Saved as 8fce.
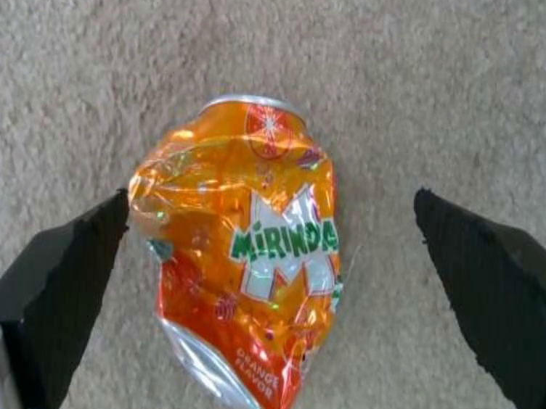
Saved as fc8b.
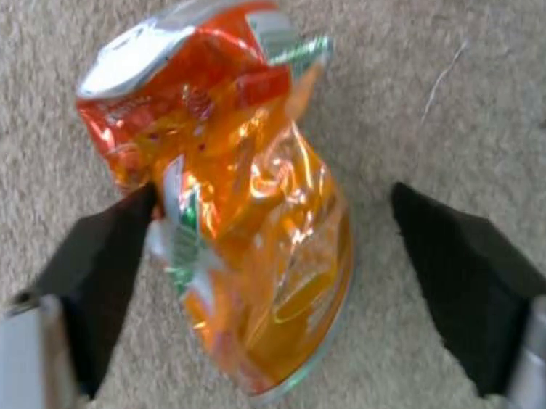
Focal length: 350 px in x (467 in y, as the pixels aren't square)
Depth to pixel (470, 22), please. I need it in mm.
roughly 119mm
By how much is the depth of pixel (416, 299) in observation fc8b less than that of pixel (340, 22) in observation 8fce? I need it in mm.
41mm
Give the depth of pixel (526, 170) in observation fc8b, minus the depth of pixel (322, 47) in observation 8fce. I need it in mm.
-51mm
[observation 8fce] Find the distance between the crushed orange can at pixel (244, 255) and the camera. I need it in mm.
roughly 131mm
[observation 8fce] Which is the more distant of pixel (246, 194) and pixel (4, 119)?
pixel (4, 119)
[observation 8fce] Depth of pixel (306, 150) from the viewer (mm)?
roughly 135mm
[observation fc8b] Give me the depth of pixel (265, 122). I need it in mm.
roughly 109mm
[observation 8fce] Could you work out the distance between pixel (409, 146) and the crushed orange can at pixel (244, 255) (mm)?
roughly 88mm
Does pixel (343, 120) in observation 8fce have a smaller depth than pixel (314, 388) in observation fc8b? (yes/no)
no
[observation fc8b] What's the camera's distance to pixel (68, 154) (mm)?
roughly 153mm
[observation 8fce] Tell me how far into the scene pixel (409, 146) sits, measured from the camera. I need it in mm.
roughly 166mm
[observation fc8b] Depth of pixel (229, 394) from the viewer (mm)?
roughly 148mm
